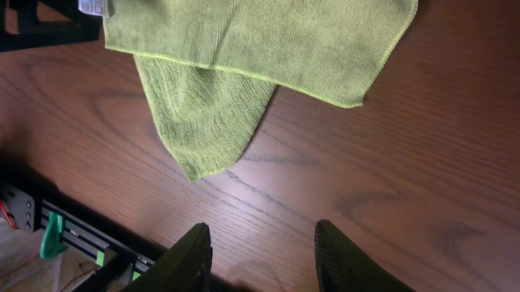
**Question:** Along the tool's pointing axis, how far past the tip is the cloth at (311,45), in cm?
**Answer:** 17.9 cm

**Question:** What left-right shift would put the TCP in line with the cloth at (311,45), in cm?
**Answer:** 4.7 cm to the right

